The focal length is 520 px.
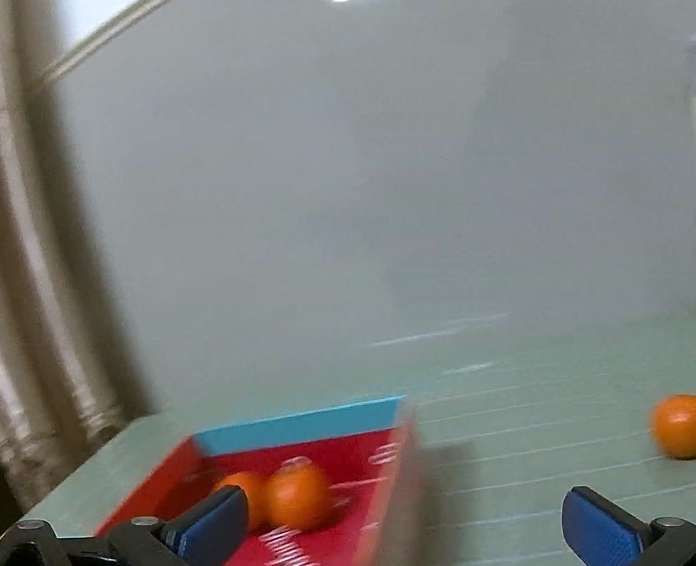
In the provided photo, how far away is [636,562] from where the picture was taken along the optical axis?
0.223 ft

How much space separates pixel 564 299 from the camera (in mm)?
508

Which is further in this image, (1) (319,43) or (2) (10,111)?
(2) (10,111)

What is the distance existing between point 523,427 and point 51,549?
32.5 cm

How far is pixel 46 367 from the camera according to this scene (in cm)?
64.5

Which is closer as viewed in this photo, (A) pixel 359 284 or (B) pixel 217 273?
(A) pixel 359 284

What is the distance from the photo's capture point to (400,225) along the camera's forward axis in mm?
549

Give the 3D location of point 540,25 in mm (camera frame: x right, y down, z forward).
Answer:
(185, -272, 459)

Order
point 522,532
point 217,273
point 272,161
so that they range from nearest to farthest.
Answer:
point 522,532 → point 272,161 → point 217,273

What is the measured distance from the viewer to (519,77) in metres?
0.48

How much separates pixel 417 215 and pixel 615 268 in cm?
21.4

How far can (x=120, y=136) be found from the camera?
2.109ft

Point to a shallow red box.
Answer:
[380,443]

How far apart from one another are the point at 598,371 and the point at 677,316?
0.14 meters

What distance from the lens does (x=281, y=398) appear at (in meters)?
0.57

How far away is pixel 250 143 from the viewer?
23.06 inches

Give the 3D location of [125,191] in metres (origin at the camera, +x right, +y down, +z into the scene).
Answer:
(-0.303, -0.133, 0.657)

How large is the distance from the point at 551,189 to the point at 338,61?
26.4cm
